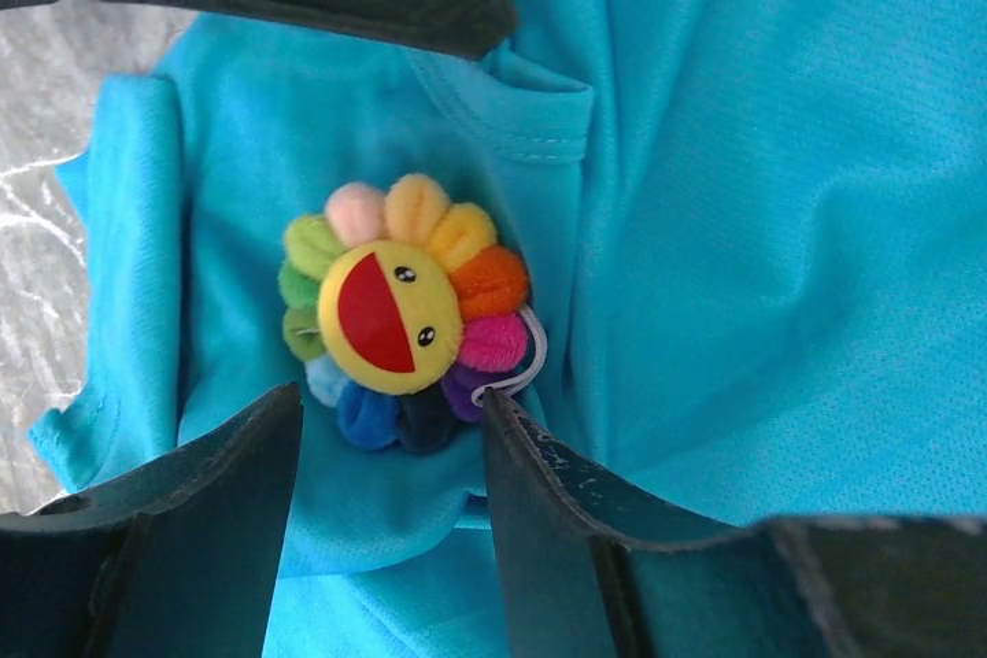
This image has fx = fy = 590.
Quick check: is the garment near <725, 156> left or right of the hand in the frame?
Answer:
right
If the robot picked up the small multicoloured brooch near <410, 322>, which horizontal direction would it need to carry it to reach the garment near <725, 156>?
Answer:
right
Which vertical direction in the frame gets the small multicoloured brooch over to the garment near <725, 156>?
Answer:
up
